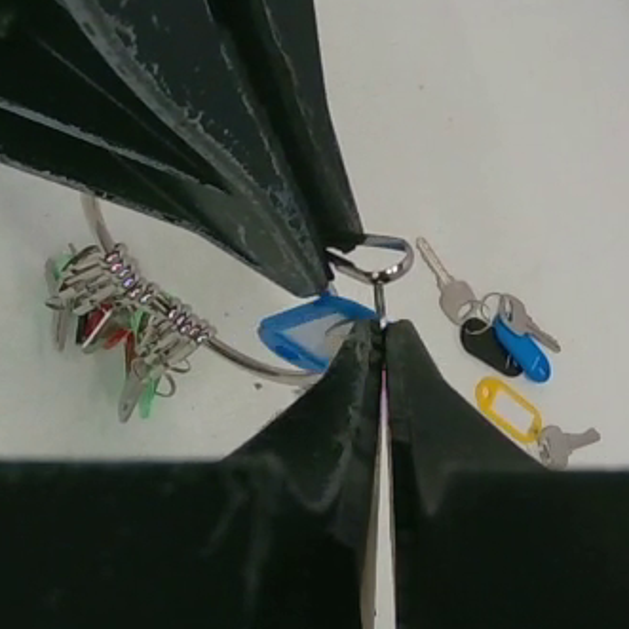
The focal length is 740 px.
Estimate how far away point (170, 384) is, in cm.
31.1
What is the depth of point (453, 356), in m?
0.40
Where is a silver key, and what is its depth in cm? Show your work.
Position in the image: (458, 299)
Opposite edges: (429, 243), (466, 318)
Size in pixels = √((466 − 429)² + (318 − 243)²) = 84 px
True size ≈ 4.7 cm
Distance from the camera = focal length × true size / size in pixels = 740 × 4.7 / 84 = 41.4 cm
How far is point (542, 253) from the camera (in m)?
0.47
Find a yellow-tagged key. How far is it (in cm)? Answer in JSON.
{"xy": [493, 386], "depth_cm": 41.2}
